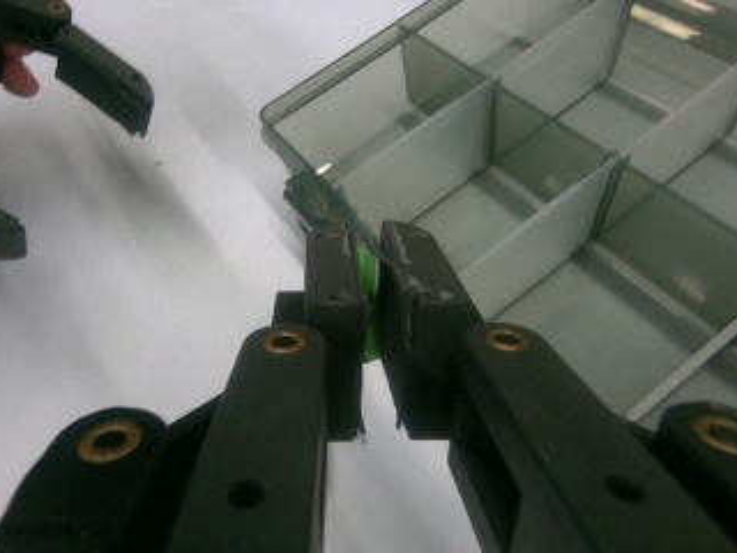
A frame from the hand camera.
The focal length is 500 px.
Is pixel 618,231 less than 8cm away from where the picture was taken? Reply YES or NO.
NO
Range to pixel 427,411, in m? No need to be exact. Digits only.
0.08
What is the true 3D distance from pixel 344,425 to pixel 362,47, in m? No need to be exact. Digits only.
0.15
